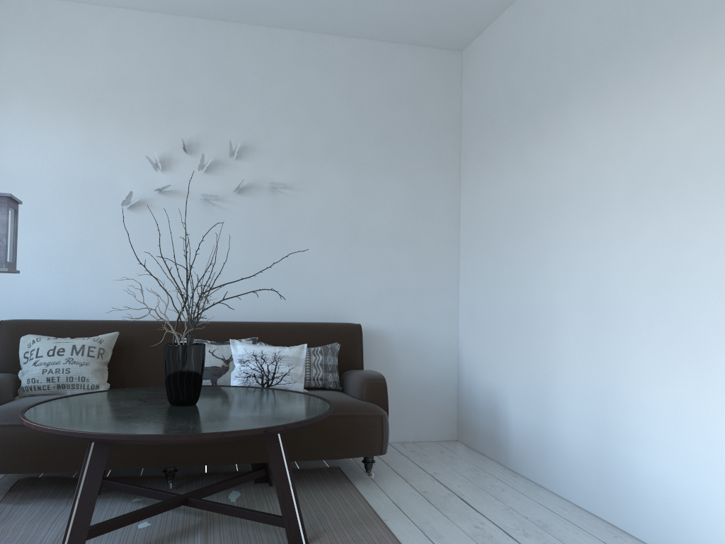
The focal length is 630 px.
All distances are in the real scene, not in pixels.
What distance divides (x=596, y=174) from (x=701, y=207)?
693 mm

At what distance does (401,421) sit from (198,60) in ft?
9.11

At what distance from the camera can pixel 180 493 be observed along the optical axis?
3.12m

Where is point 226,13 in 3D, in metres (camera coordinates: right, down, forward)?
(-0.87, -1.74, 4.04)

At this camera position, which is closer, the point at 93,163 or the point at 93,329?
the point at 93,329

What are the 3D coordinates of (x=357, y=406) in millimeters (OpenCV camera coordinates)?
(-28, 658, 3368)

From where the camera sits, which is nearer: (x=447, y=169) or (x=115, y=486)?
(x=115, y=486)

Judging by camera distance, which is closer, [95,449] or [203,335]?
[95,449]

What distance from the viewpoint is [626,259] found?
274 cm

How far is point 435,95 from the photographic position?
14.8 feet

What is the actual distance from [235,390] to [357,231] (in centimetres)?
155

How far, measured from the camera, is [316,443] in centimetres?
323

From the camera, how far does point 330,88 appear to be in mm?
4318

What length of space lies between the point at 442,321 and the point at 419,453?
0.96 m

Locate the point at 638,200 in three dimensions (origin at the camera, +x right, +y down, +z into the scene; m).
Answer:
(1.18, -0.36, 2.68)

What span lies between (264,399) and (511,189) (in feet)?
6.35

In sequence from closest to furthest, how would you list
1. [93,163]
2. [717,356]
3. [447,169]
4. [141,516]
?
[717,356]
[141,516]
[93,163]
[447,169]

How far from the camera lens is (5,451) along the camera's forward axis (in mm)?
2874

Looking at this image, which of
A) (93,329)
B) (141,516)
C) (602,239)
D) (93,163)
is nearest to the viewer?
(141,516)

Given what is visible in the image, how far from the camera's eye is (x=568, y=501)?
3.11m

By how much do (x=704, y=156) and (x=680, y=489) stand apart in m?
1.27

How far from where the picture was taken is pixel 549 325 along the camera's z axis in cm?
334

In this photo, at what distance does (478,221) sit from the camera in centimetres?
423
